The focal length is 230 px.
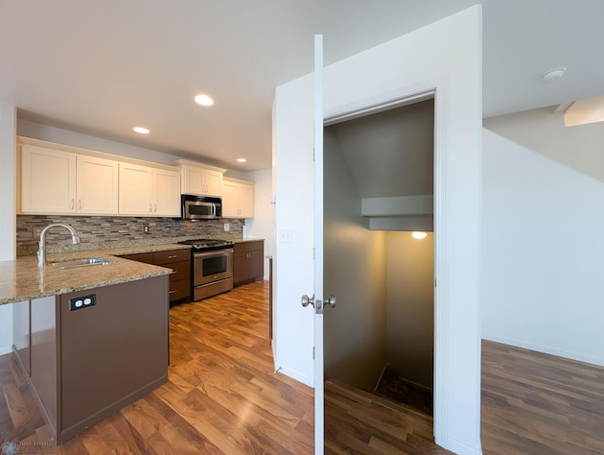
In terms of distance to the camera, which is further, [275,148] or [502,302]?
[502,302]

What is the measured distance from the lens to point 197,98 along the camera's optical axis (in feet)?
6.87

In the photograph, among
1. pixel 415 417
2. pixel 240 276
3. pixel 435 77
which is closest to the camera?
pixel 435 77

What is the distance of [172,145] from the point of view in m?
3.47

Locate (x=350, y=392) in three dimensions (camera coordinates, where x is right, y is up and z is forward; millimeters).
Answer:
(403, -1352, 1864)

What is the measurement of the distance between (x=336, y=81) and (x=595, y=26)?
4.88 ft

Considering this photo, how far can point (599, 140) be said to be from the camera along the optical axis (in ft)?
7.01

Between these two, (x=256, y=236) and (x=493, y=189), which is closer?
(x=493, y=189)

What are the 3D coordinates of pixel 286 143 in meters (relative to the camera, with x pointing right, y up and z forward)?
(-0.13, 0.72, 1.92)

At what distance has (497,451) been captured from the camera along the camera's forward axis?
1292 mm

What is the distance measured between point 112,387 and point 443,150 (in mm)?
2606

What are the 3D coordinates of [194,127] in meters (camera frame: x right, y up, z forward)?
(-1.31, 1.22, 2.76)

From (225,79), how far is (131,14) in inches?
26.1

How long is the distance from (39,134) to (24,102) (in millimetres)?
708

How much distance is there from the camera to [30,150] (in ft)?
8.01

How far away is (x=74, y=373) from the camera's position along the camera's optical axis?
1.41 metres

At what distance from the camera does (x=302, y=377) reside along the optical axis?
186 cm

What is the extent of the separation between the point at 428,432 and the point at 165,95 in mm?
3256

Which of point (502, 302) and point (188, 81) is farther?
point (502, 302)

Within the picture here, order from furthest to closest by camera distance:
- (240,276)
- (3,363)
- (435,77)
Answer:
(240,276)
(3,363)
(435,77)

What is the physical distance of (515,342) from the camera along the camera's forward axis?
7.97 feet

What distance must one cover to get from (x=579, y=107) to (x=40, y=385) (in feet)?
17.3

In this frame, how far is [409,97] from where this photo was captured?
4.40 feet
